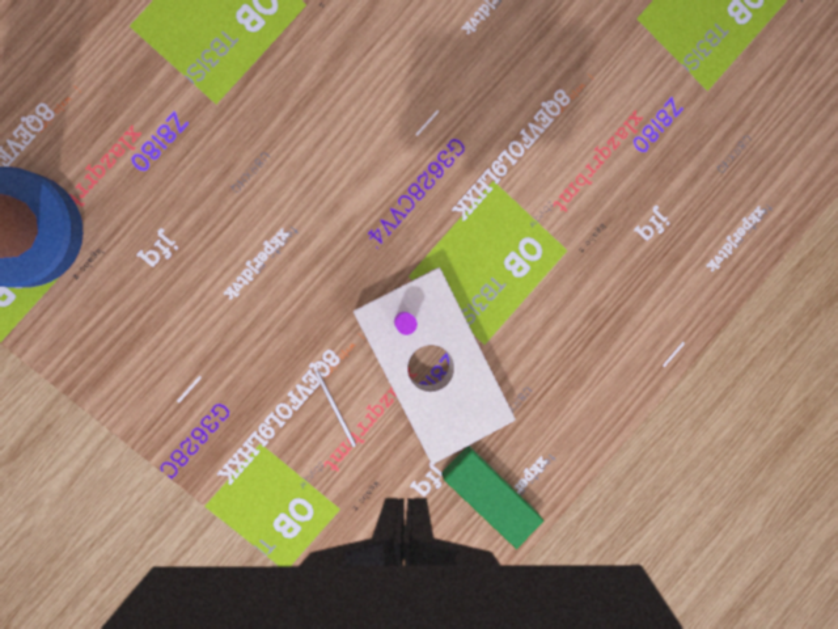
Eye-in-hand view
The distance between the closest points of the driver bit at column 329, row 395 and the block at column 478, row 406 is 4.9 cm.
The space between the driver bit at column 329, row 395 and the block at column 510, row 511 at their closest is 7.6 cm.
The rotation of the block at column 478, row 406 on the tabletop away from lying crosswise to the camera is 63°.
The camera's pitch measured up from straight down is 6°.
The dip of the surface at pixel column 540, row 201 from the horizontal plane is 0°.
